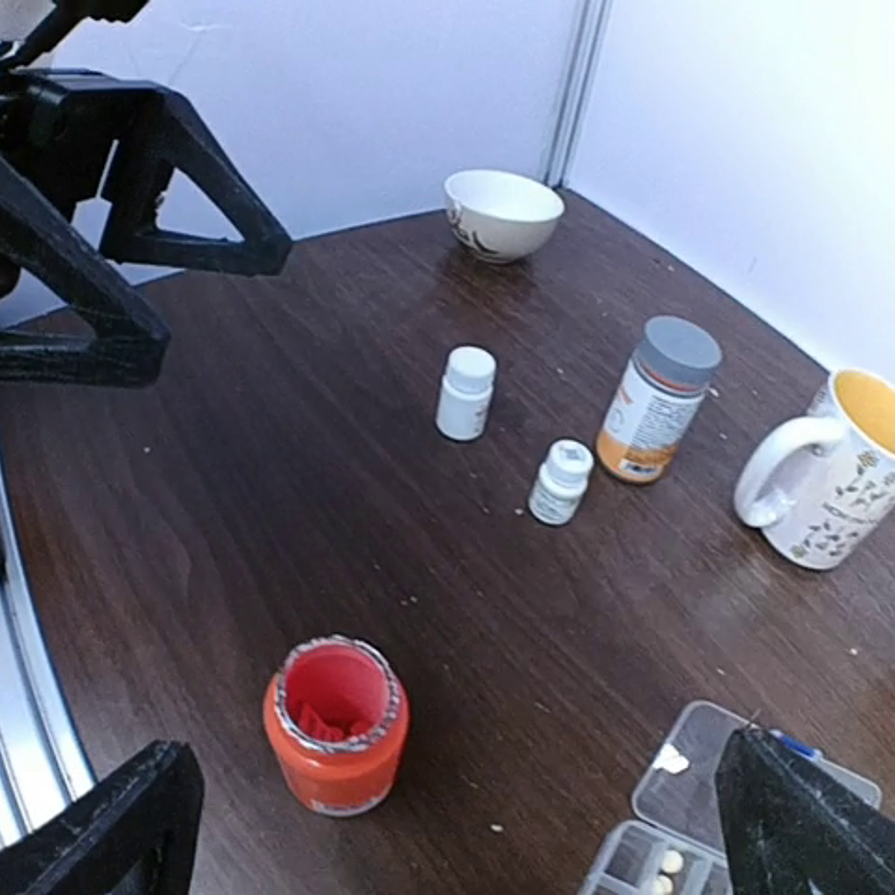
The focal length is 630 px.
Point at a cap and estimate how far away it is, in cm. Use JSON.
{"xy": [470, 368], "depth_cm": 39.7}
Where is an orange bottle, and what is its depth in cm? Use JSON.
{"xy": [334, 709], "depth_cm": 22.1}
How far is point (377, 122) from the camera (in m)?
0.624
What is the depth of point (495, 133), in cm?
73.1
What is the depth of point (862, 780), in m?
0.243
